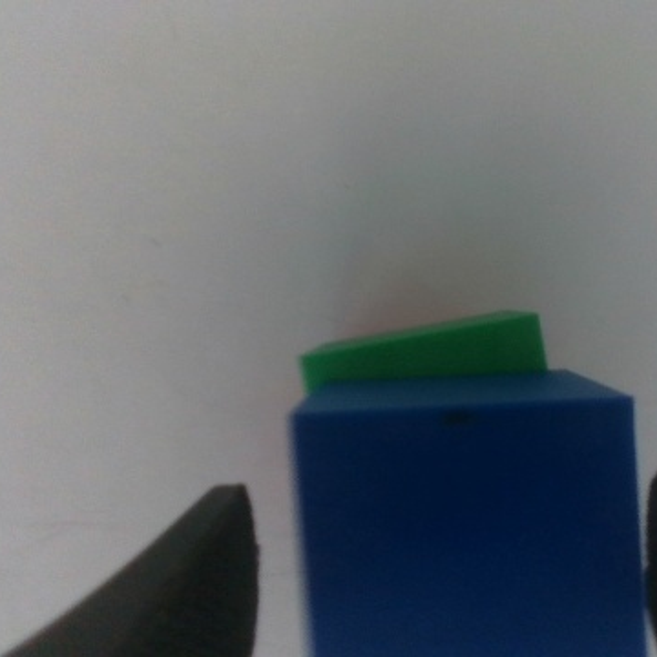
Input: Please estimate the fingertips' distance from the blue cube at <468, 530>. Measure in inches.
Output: 0.3 inches
